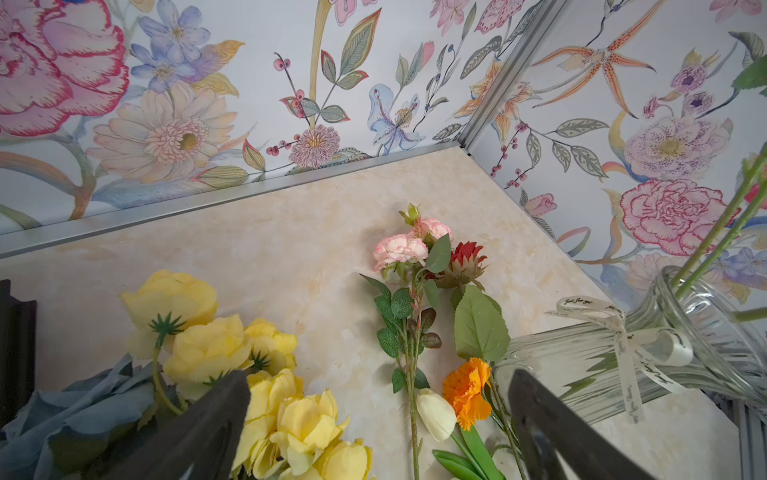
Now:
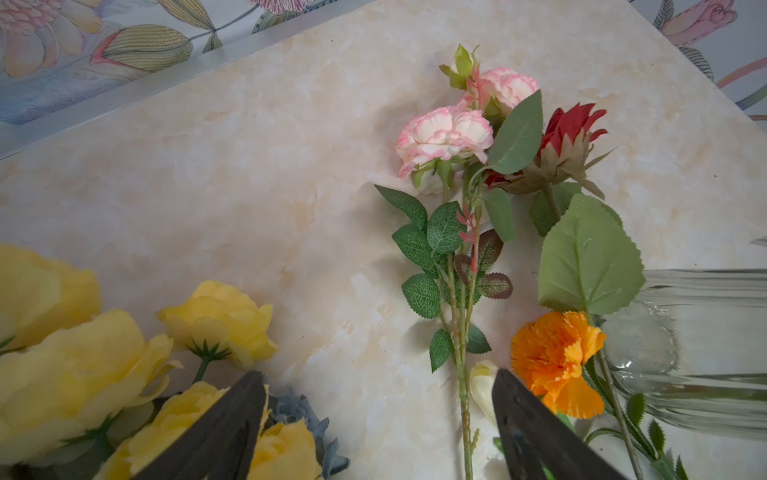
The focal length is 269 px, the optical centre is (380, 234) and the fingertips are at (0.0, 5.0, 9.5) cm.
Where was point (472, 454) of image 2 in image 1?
[418, 457]
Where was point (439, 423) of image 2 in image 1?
[397, 436]
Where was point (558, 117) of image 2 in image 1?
[460, 246]
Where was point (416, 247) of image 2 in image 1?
[386, 309]
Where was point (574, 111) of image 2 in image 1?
[467, 244]
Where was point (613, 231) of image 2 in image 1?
[491, 308]
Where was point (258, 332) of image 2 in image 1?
[290, 352]
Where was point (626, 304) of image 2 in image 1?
[503, 354]
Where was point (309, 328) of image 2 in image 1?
[312, 362]
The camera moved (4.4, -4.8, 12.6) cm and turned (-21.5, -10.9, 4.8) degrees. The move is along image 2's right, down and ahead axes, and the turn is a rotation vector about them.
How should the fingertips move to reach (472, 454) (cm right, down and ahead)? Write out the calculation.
In image 1: (418, 457)
Lens distortion: small
Without the rotation = (418, 457) rotated by (21.5, 10.9, -4.8) degrees = (472, 323)
Parallax in y = 323 - 454 = -131 px
Pixels from centre = 323 - 234 = 89 px
Depth = (focal length · move down - pixels from centre · move ahead) / parallax = (269 · (-4.8) - 89 · 12.6) / (-131) = (-1291.2 - 1121.4) / (-131) = -2412.6 / (-131) = 18.4 cm
Right of the camera ≈ 6.3 cm
Down from the camera ≈ 14.1 cm
Offset = (right, down, depth) - fingertips = (6.3, 14.1, 18.4) - (0.0, 5.0, 9.5) = (6.3, 9.1, 8.9) cm
Is that point where the fingertips would close? no
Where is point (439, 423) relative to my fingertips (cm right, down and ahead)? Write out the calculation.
In image 1: (397, 436)
Lens distortion: small
Without the rotation = (397, 436) rotated by (21.5, 10.9, -4.8) degrees = (453, 308)
Parallax in y = 308 - 423 = -115 px
Pixels from centre = 308 - 234 = 74 px
Depth = (focal length · move down - pixels from centre · move ahead) / parallax = (269 · (-4.8) - 74 · 12.6) / (-115) = (-1291.2 - 932.4) / (-115) = -2223.6 / (-115) = 19.3 cm
Right of the camera ≈ 4.3 cm
Down from the camera ≈ 12.7 cm
Offset = (right, down, depth) - fingertips = (4.3, 12.7, 19.3) - (0.0, 5.0, 9.5) = (4.3, 7.7, 9.8) cm
Is that point where the fingertips would close? no
